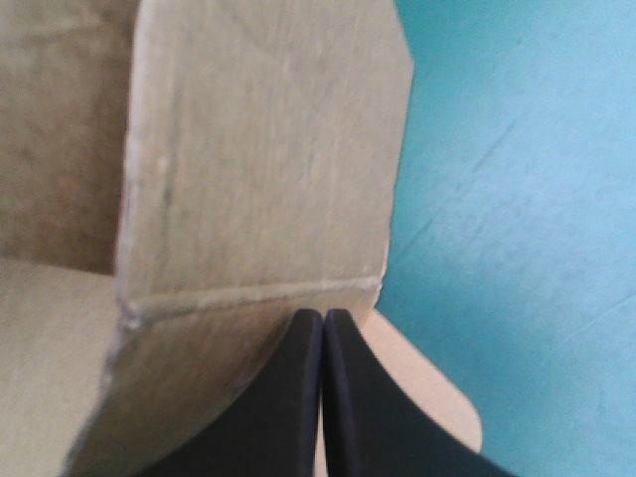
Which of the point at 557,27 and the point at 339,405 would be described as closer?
the point at 339,405

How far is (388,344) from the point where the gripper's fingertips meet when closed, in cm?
10.9

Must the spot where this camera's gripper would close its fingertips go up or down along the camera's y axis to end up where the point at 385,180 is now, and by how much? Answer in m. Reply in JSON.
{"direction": "up", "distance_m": 0.047}

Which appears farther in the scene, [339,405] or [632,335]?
[632,335]

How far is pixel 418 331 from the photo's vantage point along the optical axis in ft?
0.725

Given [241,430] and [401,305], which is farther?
[401,305]

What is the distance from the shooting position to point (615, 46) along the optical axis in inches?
8.24

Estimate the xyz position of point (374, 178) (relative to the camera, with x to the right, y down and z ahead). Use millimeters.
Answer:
(23, -15, 198)

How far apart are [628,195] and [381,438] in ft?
0.602

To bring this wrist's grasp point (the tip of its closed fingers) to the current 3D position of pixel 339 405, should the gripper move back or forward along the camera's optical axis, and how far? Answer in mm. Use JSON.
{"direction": "back", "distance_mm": 42}

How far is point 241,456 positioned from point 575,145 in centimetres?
19.9

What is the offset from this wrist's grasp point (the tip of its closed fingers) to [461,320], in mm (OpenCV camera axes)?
(62, 14, 94)

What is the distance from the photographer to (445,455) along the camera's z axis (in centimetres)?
6.4

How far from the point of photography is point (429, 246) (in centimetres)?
22.3

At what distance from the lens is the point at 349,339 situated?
10.1 cm

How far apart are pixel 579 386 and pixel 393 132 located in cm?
12.9

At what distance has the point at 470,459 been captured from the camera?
63 millimetres

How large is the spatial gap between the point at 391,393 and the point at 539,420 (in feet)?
0.509

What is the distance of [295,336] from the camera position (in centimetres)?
10.1

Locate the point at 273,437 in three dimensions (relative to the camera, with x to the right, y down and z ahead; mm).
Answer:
(-6, 30, 68)

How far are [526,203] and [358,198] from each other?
8.1cm

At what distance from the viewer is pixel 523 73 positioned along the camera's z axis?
219 mm

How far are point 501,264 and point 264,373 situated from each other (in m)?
0.155

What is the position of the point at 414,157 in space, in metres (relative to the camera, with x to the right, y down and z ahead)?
(0.046, -0.027, 0.229)

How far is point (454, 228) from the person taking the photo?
0.221 meters
